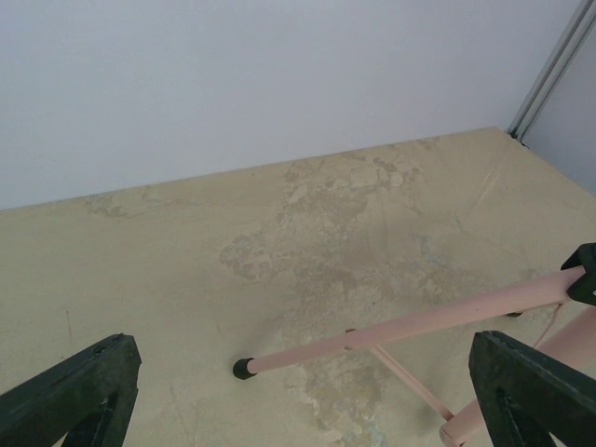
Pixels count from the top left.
Find which of point [115, 223] and point [399, 358] lies farther from the camera. -> point [115, 223]
Find which of point [180, 313] and point [507, 246] lies farther from the camera. -> point [507, 246]
Find which of point [522, 113] and point [191, 213] lies farther from the camera. -> point [522, 113]
Along the viewing direction, how far away is point [223, 113]? -> approx. 52.4 centimeters
